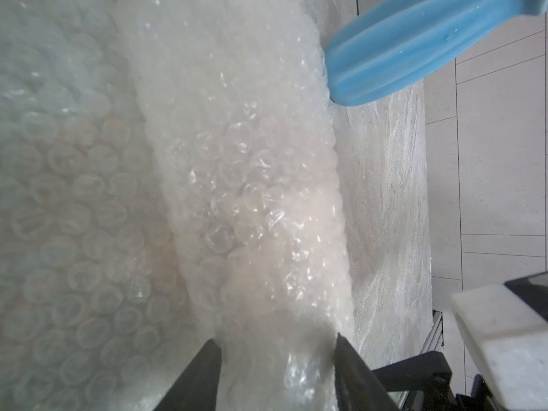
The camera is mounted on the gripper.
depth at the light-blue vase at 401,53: 15 cm.
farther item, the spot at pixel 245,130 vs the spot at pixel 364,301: The spot at pixel 364,301.
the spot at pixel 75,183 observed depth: 8 cm.
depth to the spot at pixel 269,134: 8 cm.
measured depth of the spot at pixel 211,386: 7 cm.
